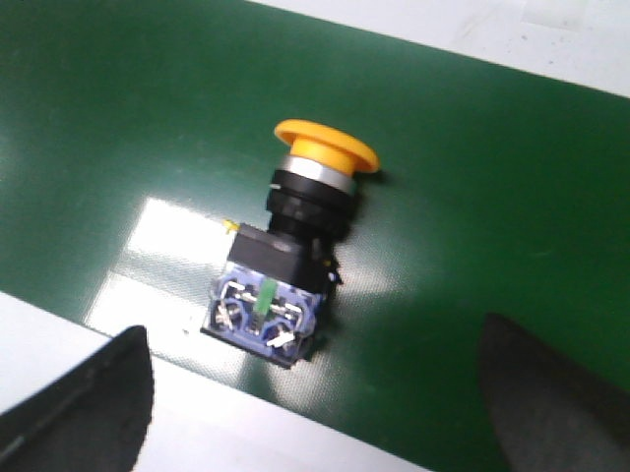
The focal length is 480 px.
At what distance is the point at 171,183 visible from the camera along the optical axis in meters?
0.188

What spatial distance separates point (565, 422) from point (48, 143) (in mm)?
199

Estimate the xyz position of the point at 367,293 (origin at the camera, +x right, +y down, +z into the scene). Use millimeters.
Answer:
(18, 24, 173)

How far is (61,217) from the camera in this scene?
7.50 inches

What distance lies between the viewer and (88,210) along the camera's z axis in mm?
190

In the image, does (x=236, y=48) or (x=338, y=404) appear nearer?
(x=338, y=404)

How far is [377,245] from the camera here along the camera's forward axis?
176 millimetres

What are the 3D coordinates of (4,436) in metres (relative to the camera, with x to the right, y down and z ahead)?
(-0.046, 0.031, 0.071)

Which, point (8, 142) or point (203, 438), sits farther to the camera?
point (203, 438)

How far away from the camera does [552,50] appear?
0.788ft

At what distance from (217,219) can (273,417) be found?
0.112 m

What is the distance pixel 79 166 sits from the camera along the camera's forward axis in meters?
0.193

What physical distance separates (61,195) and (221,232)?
67 mm

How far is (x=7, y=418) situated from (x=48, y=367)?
0.203m

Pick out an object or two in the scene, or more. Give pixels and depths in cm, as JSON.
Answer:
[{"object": "button", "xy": [295, 242], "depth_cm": 15.7}]

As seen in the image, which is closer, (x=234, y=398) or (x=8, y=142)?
(x=8, y=142)

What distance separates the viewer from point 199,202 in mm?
185

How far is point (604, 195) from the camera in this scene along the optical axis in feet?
0.555
